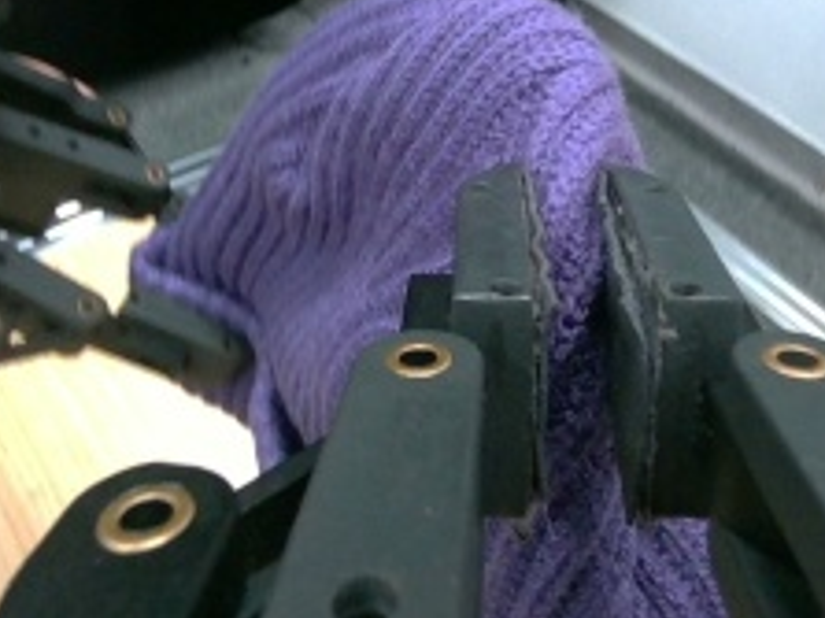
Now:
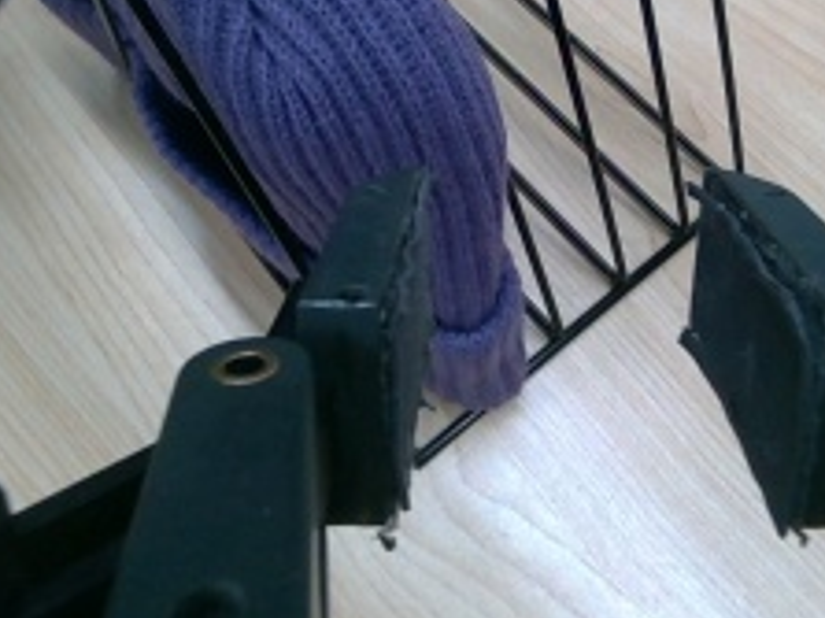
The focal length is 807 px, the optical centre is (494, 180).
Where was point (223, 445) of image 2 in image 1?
on the gripper
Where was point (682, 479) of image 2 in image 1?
out of view
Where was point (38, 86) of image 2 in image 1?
hidden
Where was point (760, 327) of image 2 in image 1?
on the gripper
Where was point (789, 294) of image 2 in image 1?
on the gripper
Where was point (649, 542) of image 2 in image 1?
out of view
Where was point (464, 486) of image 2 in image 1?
out of view
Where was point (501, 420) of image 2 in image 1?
out of view
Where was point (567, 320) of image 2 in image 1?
out of view
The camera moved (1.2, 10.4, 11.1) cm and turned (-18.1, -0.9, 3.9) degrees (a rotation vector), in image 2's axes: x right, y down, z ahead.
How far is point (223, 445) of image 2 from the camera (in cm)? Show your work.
In image 1: it moves with the camera, so can't triangulate
Depth by eye ≈ 5.9 cm
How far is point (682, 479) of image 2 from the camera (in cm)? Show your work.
In image 1: out of view, so can't triangulate
Depth by eye ≈ 26.1 cm
